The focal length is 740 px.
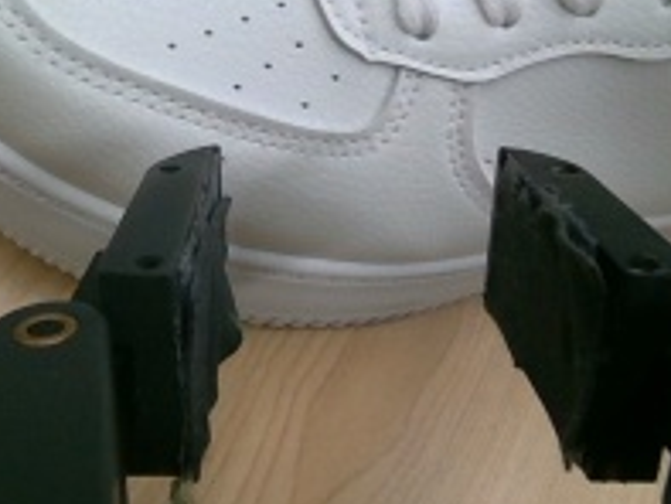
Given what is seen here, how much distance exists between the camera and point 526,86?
0.14 m

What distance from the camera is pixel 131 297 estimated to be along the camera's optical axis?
71 millimetres

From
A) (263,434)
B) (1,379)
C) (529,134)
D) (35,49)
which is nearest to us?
(1,379)

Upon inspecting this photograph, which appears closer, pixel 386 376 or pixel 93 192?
pixel 93 192

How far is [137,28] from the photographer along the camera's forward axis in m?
0.12

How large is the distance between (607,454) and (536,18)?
8.5 cm

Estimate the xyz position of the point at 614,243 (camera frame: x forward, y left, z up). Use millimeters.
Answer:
(78, -29, 1)

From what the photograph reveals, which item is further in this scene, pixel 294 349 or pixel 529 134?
pixel 294 349

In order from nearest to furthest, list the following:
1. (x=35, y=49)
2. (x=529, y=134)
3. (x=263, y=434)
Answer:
(x=35, y=49) → (x=529, y=134) → (x=263, y=434)

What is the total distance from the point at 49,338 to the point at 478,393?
0.14 metres

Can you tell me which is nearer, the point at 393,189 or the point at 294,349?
the point at 393,189

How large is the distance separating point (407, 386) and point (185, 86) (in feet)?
0.31

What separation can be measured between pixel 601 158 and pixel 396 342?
6.5 centimetres

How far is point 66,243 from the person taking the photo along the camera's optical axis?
5.22 inches

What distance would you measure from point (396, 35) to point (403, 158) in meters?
0.02

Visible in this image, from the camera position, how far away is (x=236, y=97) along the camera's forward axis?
0.417 ft

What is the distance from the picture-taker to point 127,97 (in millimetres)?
122

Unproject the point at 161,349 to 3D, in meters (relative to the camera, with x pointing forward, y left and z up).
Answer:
(0.073, 0.017, -0.009)

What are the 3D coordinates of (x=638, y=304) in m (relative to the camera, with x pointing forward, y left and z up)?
(0.074, -0.029, -0.005)

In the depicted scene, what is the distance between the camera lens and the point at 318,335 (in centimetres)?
17.7

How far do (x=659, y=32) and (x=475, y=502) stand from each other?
0.11m

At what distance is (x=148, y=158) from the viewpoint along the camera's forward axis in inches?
4.90

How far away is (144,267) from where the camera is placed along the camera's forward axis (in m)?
0.07
